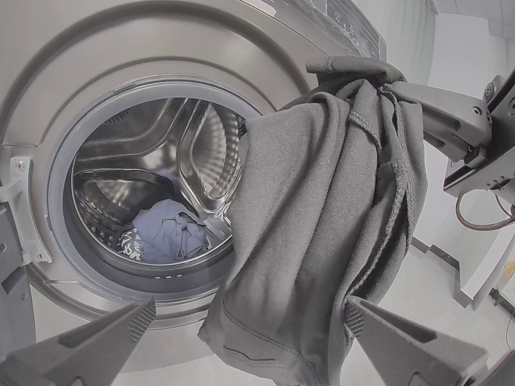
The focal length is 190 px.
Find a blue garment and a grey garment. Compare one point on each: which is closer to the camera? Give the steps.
Blue garment: pixel (168, 234), depth ≈ 39.0 cm
Grey garment: pixel (316, 215), depth ≈ 10.4 cm
Compare the depths: 10.4 < 39.0
Closer to the camera: grey garment
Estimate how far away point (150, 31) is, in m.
0.131
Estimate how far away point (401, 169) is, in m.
0.083
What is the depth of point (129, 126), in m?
0.392
